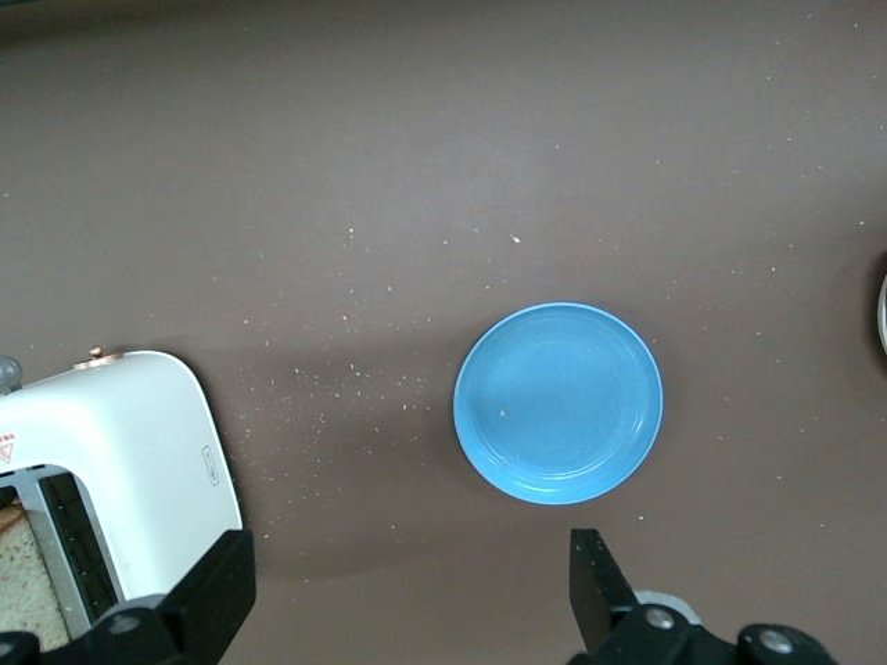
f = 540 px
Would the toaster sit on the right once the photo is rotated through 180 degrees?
yes
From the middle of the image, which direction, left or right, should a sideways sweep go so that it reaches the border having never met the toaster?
right
